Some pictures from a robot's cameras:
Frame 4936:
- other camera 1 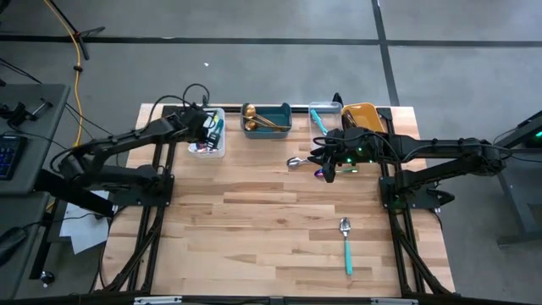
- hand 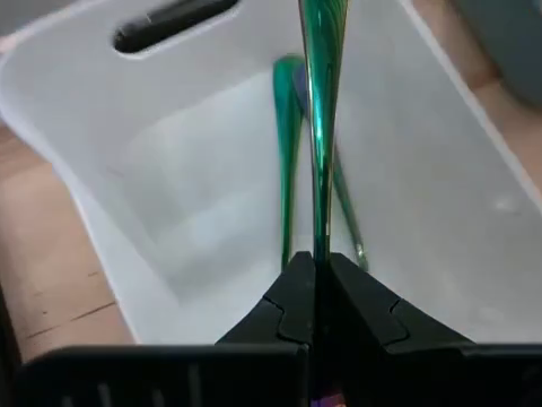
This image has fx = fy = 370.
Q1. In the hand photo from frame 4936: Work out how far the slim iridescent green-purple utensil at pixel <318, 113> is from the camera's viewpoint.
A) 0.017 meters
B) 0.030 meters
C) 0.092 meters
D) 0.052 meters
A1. C

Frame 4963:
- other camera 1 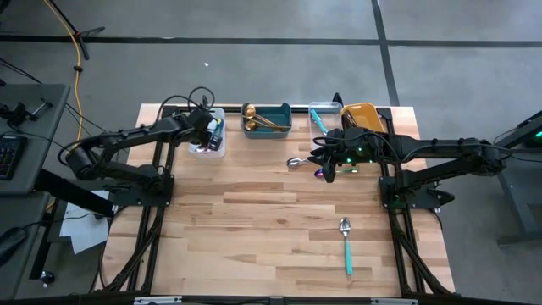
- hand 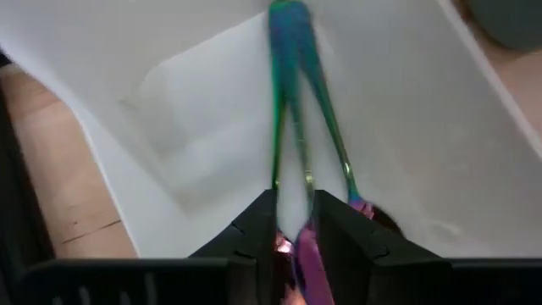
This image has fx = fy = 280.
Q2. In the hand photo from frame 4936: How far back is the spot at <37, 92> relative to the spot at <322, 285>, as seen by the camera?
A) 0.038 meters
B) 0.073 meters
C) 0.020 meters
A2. A

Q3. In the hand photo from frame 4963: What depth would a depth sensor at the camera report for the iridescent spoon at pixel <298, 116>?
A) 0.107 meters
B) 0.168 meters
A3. B

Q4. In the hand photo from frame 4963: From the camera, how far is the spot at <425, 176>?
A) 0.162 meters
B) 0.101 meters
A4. A

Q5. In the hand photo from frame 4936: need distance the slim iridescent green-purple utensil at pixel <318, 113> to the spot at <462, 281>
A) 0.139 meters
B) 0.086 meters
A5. A

